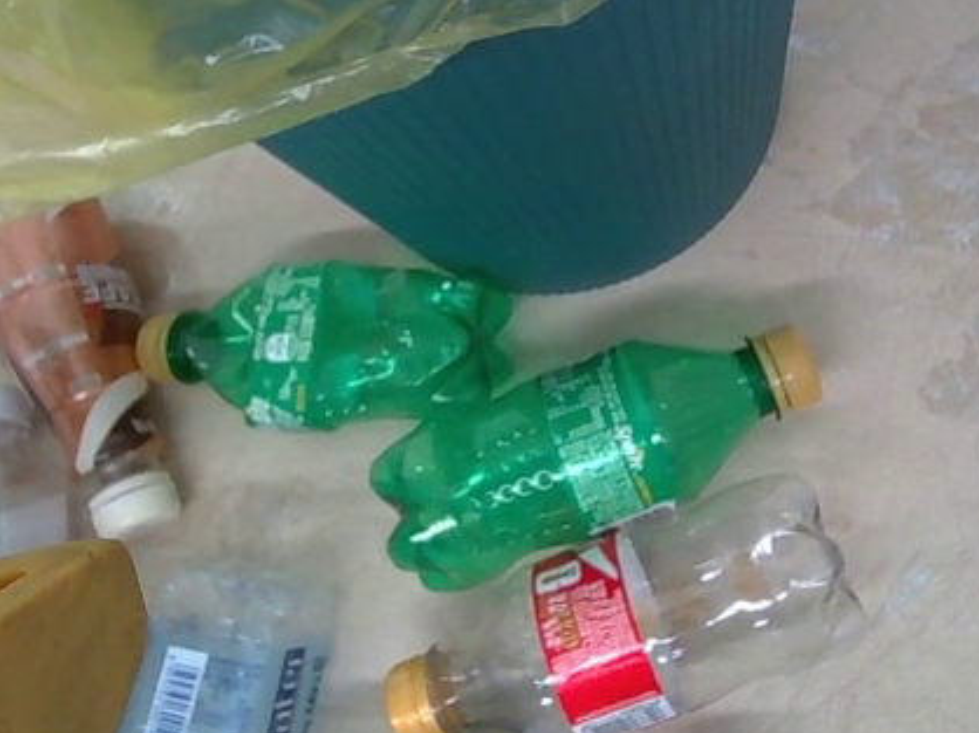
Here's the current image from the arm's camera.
Operator: After a horizontal flip of the picture, would the white cap @ x=132, y=507 sit further to the left or right than the green bottle @ x=605, y=441?
Robot: right
Operator: Which horizontal direction in the image must a gripper holding the green bottle @ x=605, y=441 go to deliver it to the white cap @ x=132, y=507, right or left?
Robot: left
